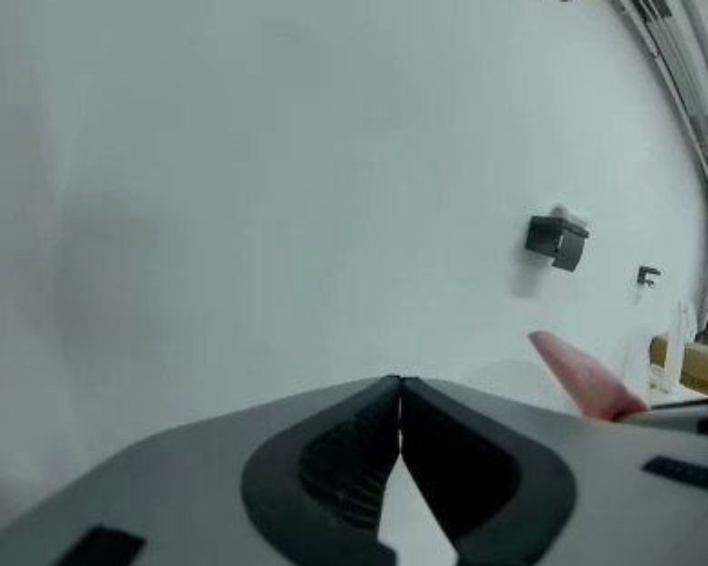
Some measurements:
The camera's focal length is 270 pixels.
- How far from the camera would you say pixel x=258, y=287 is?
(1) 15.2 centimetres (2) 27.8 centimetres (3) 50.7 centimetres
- 3
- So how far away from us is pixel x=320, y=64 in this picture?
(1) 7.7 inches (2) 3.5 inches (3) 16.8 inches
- 3
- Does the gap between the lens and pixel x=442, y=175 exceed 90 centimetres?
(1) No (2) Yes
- 1
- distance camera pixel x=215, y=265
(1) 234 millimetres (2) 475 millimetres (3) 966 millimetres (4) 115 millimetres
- 2
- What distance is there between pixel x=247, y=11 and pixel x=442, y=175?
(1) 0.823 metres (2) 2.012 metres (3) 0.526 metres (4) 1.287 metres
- 3
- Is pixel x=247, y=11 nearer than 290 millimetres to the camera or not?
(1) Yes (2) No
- 2
